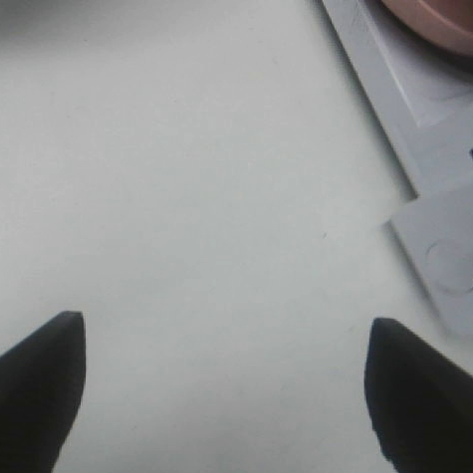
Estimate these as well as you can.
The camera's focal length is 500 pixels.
Q1. Measure how far the pink plate at [471, 20] sits above or below the gripper's centerline in the wrist view.
A1. 3.1 inches up relative to the gripper axis.

Q2. Find the left/right offset of the pink plate at [471, 20] relative to the tips of the gripper.
A2. Approximately 7.1 inches to the right.

